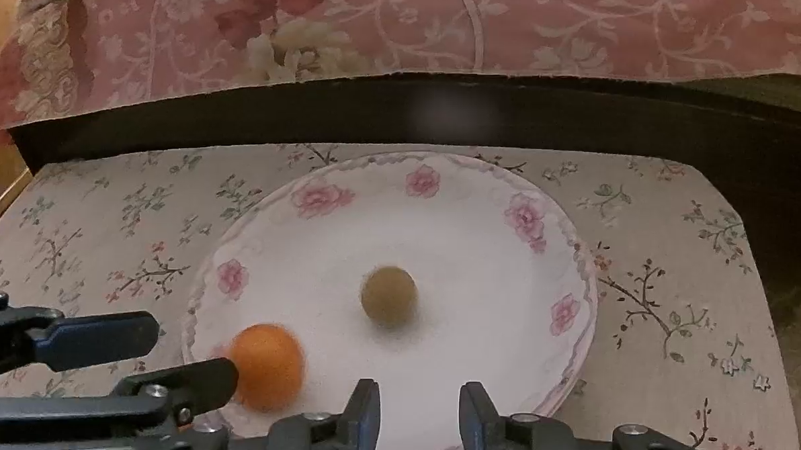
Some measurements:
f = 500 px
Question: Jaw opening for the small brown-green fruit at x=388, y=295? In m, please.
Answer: 0.026 metres

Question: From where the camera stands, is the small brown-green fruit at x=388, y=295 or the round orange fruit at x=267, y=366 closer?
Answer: the round orange fruit

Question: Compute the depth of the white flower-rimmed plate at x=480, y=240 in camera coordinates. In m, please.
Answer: 0.252 metres

